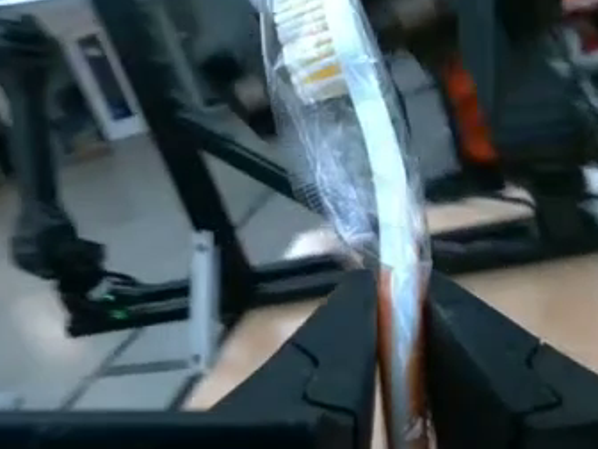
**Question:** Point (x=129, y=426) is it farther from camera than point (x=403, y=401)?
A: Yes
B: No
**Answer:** B

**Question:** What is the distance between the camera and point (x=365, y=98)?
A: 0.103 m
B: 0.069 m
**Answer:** A

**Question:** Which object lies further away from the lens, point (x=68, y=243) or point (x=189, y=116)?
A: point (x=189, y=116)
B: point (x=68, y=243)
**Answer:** B

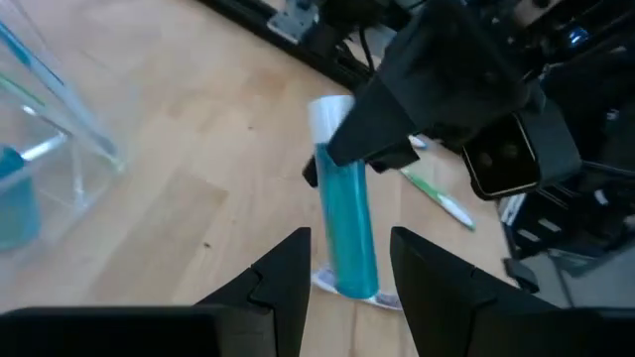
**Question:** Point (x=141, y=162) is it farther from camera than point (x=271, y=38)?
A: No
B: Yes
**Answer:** A

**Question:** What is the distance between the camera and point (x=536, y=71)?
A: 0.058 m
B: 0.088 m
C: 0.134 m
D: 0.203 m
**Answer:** C

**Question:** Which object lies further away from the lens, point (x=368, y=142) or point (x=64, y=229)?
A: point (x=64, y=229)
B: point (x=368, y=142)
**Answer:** A

